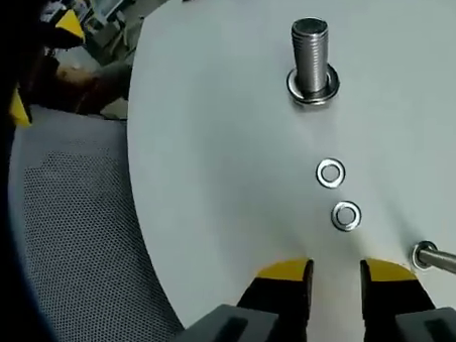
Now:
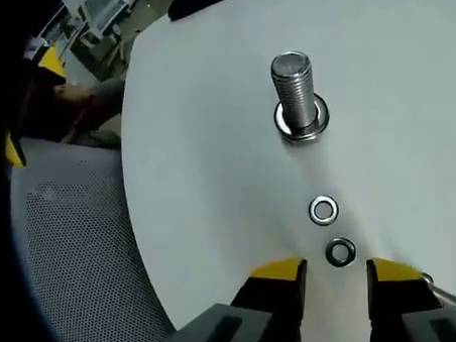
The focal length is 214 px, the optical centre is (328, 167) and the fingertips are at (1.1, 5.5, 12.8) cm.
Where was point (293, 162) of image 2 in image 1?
[302, 126]
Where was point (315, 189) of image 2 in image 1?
[323, 152]
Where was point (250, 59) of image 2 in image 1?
[261, 40]
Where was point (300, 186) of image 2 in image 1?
[308, 148]
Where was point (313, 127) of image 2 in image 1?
[324, 92]
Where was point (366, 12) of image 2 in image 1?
[373, 0]
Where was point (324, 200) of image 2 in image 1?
[331, 163]
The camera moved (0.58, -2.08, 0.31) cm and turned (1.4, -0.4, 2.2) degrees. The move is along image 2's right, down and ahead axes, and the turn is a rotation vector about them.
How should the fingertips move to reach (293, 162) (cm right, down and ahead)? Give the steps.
In image 1: (302, 126)
Lens distortion: small
Without the rotation = (302, 126) rotated by (-1.4, 0.4, -2.2) degrees = (302, 132)
Parallax in y = 132 - 162 = -30 px
Pixels from centre = 132 - 167 = -35 px
Depth = (focal length · move down - pixels from centre · move ahead) / parallax = (214 · (-2.08) - (-35) · 0.31) / (-30) = (-445.12 - (-10.85)) / (-30) = -434.27 / (-30) = 14.5 cm
Right of the camera = (x - centre x) · depth / focal length = (293 - 328) · 14.5 / 214 = -2.4 cm
Down from the camera = (y - centre y) · depth / focal length = (162 - 167) · 14.5 / 214 = -0.3 cm
Offset = (right, down, depth) - fingertips = (-2.4, -0.3, 14.5) - (1.1, 5.5, 12.8) = (-3.5, -5.8, 1.7) cm
Between the fingers? no
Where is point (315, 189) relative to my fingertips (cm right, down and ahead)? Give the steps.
In image 1: (323, 152)
Lens distortion: small
Without the rotation = (323, 152) rotated by (-1.4, 0.4, -2.2) degrees = (324, 157)
Parallax in y = 157 - 189 = -32 px
Pixels from centre = 157 - 167 = -10 px
Depth = (focal length · move down - pixels from centre · move ahead) / parallax = (214 · (-2.08) - (-10) · 0.31) / (-32) = (-445.12 - (-3.1)) / (-32) = -442.02 / (-32) = 13.8 cm
Right of the camera = (x - centre x) · depth / focal length = (315 - 328) · 13.8 / 214 = -0.8 cm
Down from the camera = (y - centre y) · depth / focal length = (189 - 167) · 13.8 / 214 = 1.4 cm
Offset = (right, down, depth) - fingertips = (-0.8, 1.4, 13.8) - (1.1, 5.5, 12.8) = (-1.9, -4.1, 1.0) cm
Between the fingers? no
